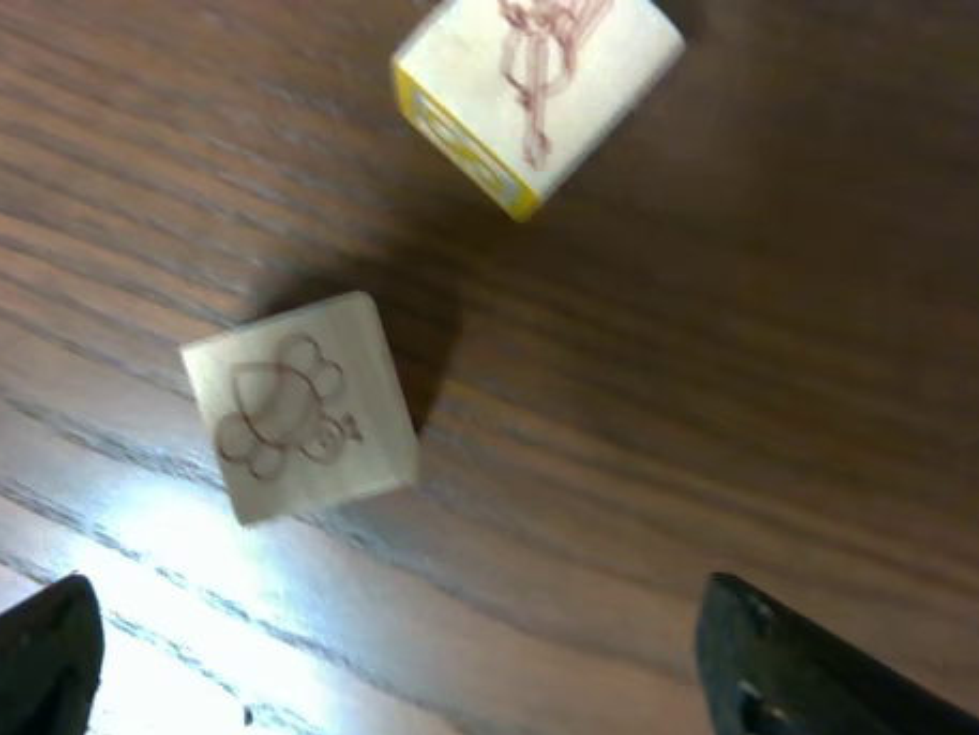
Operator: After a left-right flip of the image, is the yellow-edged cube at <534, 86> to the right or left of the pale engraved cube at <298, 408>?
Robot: left
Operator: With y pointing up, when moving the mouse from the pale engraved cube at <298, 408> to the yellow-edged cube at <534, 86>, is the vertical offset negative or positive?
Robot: positive
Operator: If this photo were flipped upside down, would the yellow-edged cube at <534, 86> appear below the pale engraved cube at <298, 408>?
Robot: yes
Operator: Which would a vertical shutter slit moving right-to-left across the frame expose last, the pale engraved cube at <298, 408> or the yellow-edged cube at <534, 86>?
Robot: the pale engraved cube
